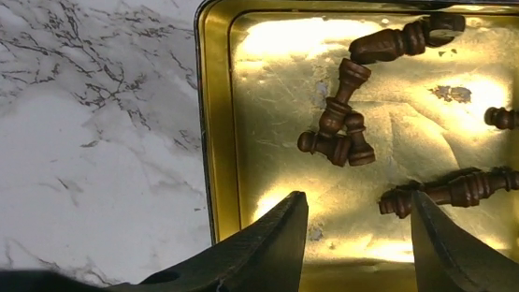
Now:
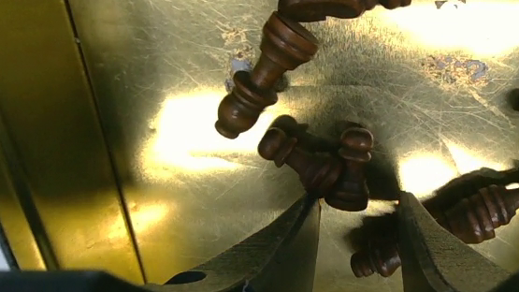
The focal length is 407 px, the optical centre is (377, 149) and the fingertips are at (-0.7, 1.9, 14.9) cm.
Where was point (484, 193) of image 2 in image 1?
[476, 174]
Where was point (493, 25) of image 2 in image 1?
[474, 67]
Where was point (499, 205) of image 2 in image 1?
[485, 183]
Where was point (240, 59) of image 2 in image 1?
[321, 83]
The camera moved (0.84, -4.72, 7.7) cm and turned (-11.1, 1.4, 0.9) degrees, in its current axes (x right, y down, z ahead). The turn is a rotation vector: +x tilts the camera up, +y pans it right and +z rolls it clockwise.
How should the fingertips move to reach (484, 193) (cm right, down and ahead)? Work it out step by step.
Match in image 1: (476, 174)
Lens distortion: small
Without the rotation = (476, 174) rotated by (11.1, -1.4, -0.9) degrees = (466, 93)
Parallax in y = 93 - 193 = -100 px
Pixels from centre = 93 - 149 = -56 px
Depth = (focal length × move down - pixels from centre × move ahead) / parallax = (407 × (-4.72) - (-56) × 7.7) / (-100) = (-1921.04 - (-431.2)) / (-100) = -1489.84 / (-100) = 14.9 cm
Right of the camera = (x - centre x) × depth / focal length = (484 - 377) × 14.9 / 407 = 3.9 cm
Down from the camera = (y - centre y) × depth / focal length = (193 - 149) × 14.9 / 407 = 1.6 cm
Offset = (right, down, depth) - fingertips = (3.9, 1.6, 14.9) - (-0.7, 1.9, 14.9) = (4.6, -0.3, 0.0) cm
Would closing now pinch that exact spot? maybe
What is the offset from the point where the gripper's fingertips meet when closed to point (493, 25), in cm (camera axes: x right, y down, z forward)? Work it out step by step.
Match in image 1: (474, 67)
Lens distortion: small
Without the rotation = (474, 67) rotated by (11.1, -1.4, -0.9) degrees = (467, -20)
Parallax in y = -20 - 25 = -45 px
Pixels from centre = -20 - 149 = -169 px
Depth = (focal length × move down - pixels from centre × move ahead) / parallax = (407 × (-4.72) - (-169) × 7.7) / (-45) = (-1921.04 - (-1301.3)) / (-45) = -619.74 / (-45) = 13.8 cm
Right of the camera = (x - centre x) × depth / focal length = (493 - 377) × 13.8 / 407 = 3.9 cm
Down from the camera = (y - centre y) × depth / focal length = (25 - 149) × 13.8 / 407 = -4.2 cm
Offset = (right, down, depth) - fingertips = (3.9, -4.2, 13.8) - (-0.7, 1.9, 14.9) = (4.6, -6.1, -1.1) cm
Would closing now pinch that exact spot? no
